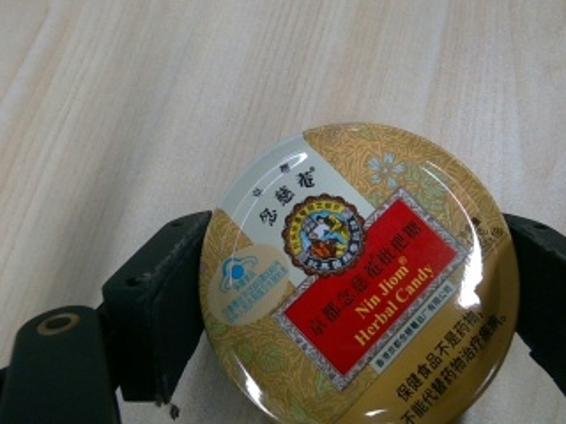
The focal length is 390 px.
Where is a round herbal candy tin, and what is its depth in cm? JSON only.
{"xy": [361, 278], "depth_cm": 8.3}
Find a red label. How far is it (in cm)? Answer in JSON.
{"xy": [347, 310], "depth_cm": 8.2}
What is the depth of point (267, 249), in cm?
7.5
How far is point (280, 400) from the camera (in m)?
0.079
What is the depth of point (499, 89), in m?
0.121
